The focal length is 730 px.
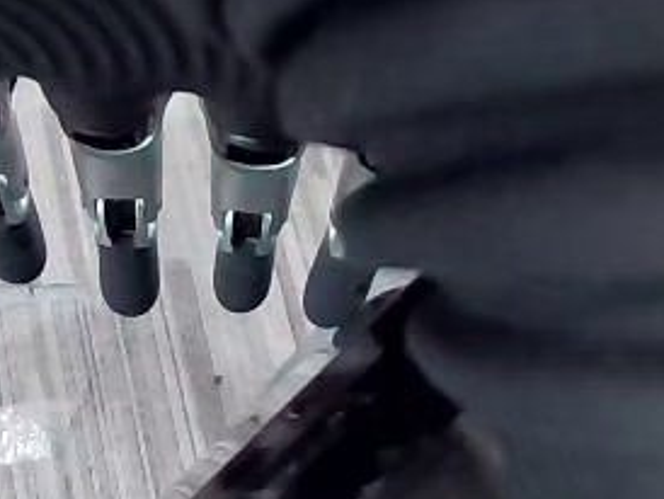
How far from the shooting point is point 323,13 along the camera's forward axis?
0.07 metres

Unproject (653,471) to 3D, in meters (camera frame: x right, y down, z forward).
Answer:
(0.029, 0.020, 0.067)

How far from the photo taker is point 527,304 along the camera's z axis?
66 millimetres

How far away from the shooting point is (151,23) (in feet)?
0.29

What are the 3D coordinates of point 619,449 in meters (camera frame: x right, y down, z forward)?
(0.026, 0.018, 0.066)

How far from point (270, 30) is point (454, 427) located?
0.247 feet

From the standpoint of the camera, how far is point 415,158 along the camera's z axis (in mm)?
69

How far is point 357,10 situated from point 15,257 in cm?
13.4

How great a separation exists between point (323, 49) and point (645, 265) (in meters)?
0.03

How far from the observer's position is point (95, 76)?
10.0cm

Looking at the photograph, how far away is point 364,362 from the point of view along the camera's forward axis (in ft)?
0.37

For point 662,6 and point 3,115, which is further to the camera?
point 3,115

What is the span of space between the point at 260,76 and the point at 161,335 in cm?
65.6

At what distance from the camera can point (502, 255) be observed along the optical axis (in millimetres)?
65

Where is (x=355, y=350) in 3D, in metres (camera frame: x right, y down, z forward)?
(0.003, 0.016, 0.114)

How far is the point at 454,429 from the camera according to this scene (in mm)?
122

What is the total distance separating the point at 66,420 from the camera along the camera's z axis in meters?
0.63

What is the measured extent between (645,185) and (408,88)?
0.78 inches

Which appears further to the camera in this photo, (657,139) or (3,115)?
(3,115)

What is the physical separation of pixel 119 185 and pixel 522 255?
0.12 meters
